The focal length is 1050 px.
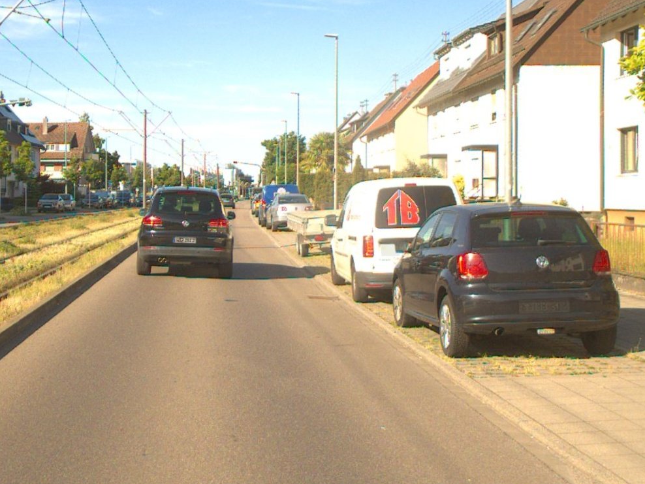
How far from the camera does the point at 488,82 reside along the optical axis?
46.5 m

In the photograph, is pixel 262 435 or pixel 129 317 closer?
pixel 262 435

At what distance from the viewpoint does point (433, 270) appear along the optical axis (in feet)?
34.2

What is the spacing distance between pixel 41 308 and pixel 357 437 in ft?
22.9

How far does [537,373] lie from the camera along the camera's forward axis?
31.8ft

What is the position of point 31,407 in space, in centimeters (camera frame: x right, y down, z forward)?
(-215, 117, 771)

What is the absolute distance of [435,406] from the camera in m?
8.26

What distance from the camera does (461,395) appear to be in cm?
888

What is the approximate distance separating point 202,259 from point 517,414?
461 inches

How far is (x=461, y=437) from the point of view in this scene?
7.25 m

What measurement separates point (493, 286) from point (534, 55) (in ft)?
108

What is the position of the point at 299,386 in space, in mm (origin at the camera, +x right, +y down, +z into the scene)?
(-196, 1159, 9009)

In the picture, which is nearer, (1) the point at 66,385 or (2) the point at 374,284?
(1) the point at 66,385

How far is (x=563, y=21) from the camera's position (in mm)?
41765

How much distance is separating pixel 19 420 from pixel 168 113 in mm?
69344

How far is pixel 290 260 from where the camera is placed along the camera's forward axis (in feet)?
84.9

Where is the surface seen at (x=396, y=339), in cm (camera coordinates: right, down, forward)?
(83, 106, 1224)

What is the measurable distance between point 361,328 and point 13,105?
137 ft

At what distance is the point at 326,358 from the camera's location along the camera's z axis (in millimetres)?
10631

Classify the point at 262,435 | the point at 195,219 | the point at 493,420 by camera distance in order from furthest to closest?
the point at 195,219 > the point at 493,420 > the point at 262,435

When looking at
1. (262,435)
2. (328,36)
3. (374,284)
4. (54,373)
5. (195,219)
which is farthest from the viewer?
(328,36)

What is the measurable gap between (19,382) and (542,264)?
4.91 m

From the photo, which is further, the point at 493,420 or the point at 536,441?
the point at 493,420
